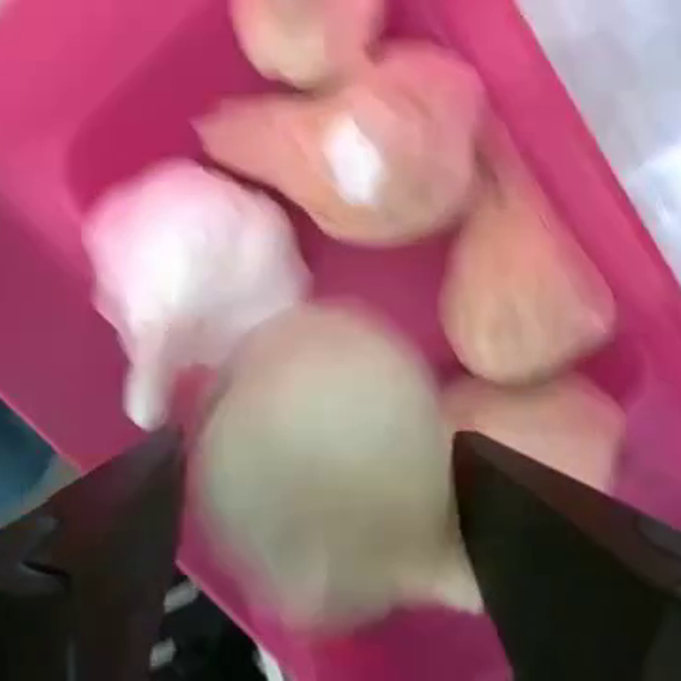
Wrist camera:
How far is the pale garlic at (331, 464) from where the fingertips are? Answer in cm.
Around 0.9 centimetres.
